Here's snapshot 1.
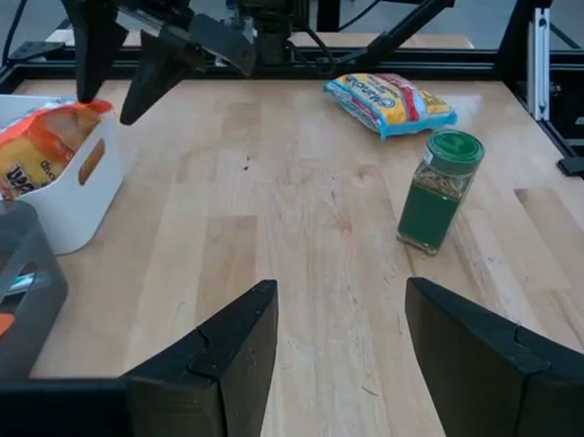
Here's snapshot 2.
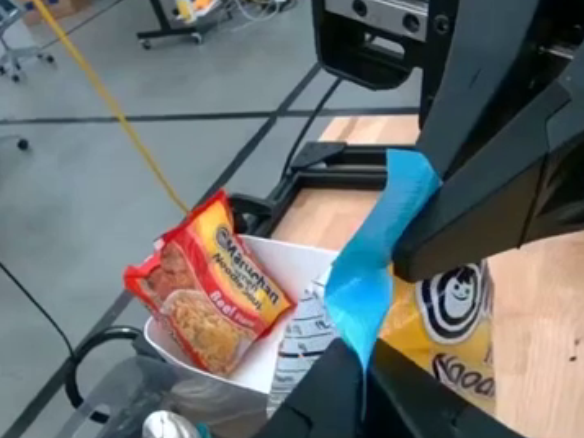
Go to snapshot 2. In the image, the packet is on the left.
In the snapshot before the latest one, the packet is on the left.
